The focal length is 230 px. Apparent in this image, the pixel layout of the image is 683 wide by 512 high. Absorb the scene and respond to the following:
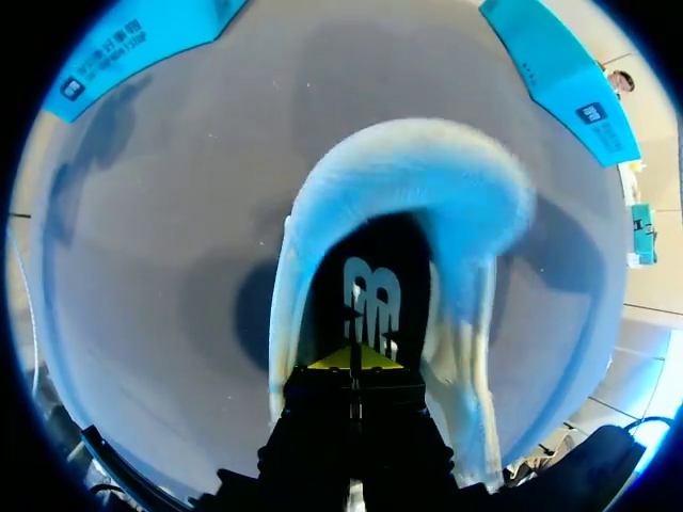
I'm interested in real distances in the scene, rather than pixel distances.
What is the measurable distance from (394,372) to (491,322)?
142 millimetres

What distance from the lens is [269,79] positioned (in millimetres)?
128

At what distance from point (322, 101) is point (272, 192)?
81mm

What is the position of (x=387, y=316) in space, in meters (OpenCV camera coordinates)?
(0.017, 0.029, 0.118)

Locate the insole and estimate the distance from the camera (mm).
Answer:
(368, 300), 117 mm

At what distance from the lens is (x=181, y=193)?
0.404ft

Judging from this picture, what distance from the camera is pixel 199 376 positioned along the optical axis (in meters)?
0.131

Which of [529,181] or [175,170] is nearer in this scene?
[175,170]

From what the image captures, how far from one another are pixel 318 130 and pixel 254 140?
0.047m

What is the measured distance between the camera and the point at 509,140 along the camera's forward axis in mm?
171

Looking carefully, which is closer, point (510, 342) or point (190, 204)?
point (190, 204)

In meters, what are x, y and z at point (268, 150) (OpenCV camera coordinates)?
(-0.061, -0.077, 0.134)

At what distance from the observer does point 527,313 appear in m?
0.185

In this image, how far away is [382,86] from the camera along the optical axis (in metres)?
0.145

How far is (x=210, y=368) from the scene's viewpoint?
133 millimetres

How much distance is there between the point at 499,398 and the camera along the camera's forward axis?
187mm

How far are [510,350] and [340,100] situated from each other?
0.282 metres

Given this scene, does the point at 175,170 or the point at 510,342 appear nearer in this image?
the point at 175,170
